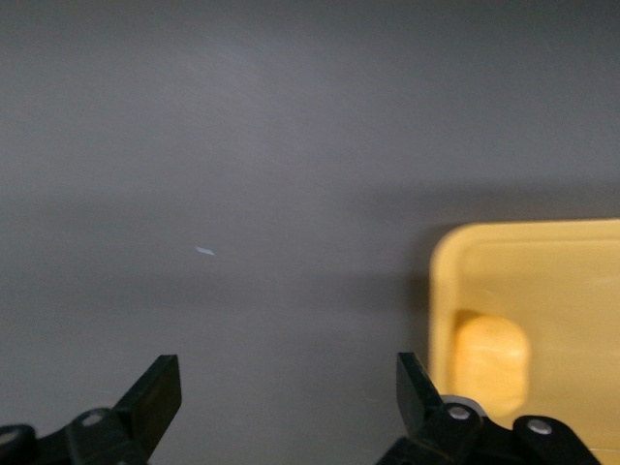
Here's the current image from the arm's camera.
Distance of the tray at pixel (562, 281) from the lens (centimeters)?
32.3 centimeters
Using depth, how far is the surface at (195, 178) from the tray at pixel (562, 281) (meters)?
0.340 meters
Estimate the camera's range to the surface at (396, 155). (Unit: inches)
12.6 inches
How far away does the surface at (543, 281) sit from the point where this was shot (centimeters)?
32.5 centimeters
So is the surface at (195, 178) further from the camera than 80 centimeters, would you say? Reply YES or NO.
NO
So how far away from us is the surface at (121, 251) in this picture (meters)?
0.380 meters
